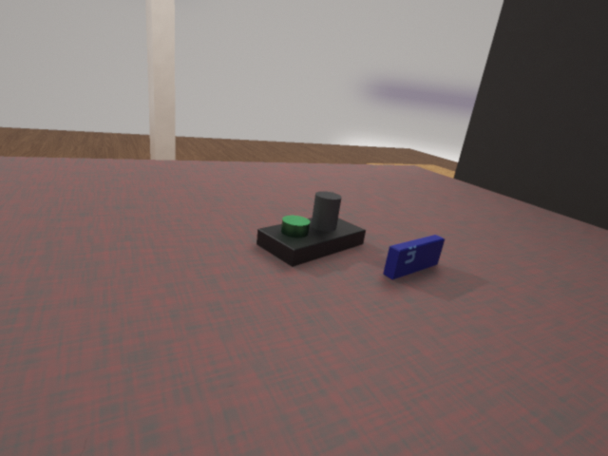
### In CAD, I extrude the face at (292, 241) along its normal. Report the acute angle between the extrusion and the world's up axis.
Around 3°.

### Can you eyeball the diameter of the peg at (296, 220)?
Around 0.8 inches.

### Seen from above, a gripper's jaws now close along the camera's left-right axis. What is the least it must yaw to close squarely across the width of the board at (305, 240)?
Around 44°.

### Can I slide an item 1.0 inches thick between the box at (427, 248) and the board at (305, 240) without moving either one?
Yes.

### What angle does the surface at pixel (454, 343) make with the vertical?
Around 90°.

